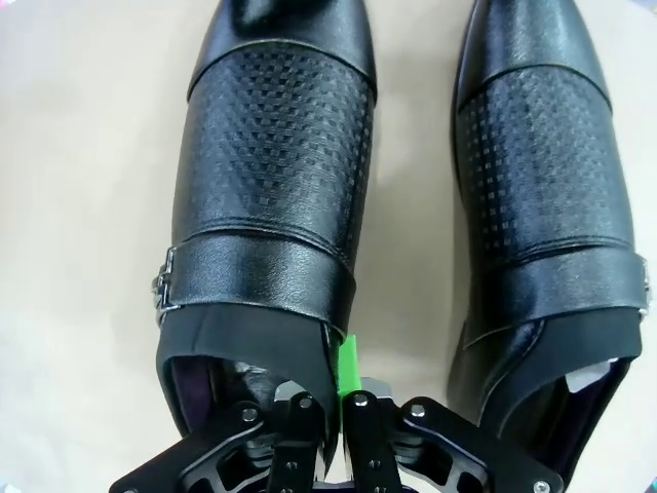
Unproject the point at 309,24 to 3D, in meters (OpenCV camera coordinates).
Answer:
(-0.007, -0.090, 0.127)

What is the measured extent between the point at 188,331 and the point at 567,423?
0.171 m

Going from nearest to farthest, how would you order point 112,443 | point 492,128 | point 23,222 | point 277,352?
point 277,352 < point 492,128 < point 23,222 < point 112,443

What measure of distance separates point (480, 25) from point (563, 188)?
0.082 meters

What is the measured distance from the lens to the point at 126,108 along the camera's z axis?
0.174 m

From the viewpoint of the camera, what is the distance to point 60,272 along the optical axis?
0.685ft

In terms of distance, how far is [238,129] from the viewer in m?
0.117

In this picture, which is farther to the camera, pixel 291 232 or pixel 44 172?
pixel 44 172

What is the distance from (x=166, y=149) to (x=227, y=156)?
0.284 ft

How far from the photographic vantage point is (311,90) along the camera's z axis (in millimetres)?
121

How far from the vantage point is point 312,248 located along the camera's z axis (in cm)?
11.4

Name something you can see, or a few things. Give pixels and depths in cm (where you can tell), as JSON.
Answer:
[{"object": "metal buckle", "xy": [162, 291]}, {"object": "gripped shoe", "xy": [272, 185], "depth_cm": 11.4}]

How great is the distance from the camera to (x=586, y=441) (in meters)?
0.134

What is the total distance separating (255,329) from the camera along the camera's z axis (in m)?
0.104

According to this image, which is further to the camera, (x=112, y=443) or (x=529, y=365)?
(x=112, y=443)

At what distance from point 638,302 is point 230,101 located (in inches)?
6.38

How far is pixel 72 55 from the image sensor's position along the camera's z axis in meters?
0.164

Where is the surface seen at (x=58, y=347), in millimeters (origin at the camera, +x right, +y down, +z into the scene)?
(-210, 72, 230)
